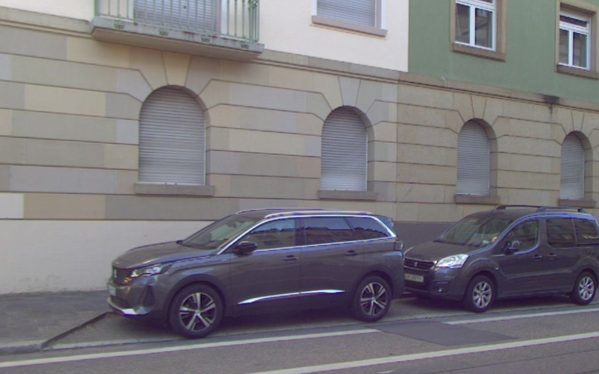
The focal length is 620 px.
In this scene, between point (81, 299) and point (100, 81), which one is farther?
point (100, 81)

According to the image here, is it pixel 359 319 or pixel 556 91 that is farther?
pixel 556 91

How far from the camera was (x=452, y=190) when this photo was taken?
15.3 m

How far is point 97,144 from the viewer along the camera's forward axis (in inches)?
449

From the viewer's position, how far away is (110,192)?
37.7ft

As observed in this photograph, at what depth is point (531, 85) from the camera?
1681 centimetres

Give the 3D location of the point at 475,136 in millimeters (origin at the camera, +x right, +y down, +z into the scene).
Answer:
(4672, -1275, 16177)

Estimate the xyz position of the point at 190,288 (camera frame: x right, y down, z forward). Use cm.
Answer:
(-142, 129, 812)

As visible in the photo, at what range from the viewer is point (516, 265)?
35.9 ft

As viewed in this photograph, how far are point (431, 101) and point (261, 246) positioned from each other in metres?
7.95

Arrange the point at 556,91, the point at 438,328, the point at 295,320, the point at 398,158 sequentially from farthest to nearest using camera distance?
the point at 556,91, the point at 398,158, the point at 295,320, the point at 438,328

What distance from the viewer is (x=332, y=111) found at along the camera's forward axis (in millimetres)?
14123

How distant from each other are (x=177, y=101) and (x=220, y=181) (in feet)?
5.69

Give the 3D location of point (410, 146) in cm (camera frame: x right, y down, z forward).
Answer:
(267, -93, 1474)

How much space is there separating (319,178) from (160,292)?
21.2 feet

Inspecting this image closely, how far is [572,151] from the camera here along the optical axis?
58.8 feet

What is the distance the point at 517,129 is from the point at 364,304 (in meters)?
8.71

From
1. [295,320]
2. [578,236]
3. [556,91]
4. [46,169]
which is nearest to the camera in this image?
[295,320]

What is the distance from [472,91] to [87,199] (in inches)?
383

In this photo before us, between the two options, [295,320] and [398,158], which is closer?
[295,320]

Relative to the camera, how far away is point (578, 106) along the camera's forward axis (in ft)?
57.9

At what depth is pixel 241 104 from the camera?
41.8ft

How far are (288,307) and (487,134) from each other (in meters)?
8.74
